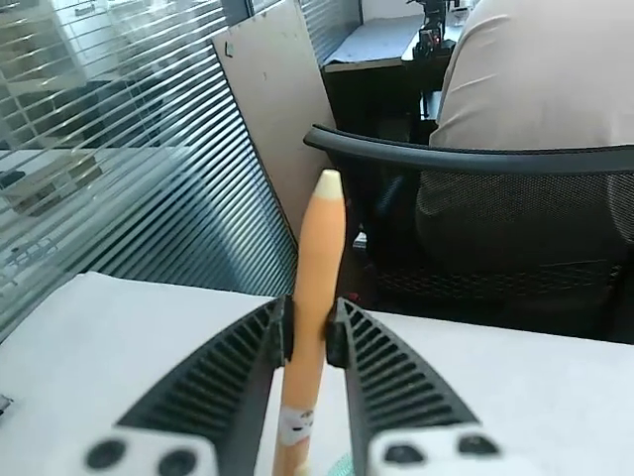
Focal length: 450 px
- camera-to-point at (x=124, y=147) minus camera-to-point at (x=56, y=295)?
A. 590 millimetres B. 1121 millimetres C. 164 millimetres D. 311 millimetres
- C
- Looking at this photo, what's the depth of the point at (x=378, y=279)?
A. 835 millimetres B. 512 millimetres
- A
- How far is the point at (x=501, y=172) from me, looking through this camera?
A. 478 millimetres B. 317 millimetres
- A
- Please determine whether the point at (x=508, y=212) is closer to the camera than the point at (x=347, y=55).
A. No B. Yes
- B
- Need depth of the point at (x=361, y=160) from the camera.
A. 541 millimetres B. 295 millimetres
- A
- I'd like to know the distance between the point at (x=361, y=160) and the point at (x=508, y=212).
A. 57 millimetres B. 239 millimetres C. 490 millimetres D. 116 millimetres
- B
